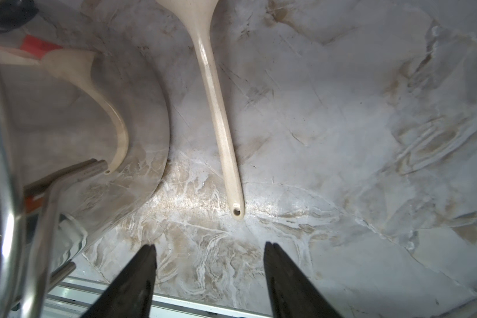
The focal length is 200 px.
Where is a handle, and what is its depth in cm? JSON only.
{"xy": [201, 38], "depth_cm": 18.1}
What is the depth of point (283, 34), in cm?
19.6
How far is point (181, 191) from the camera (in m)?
0.254
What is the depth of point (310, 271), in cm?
22.5
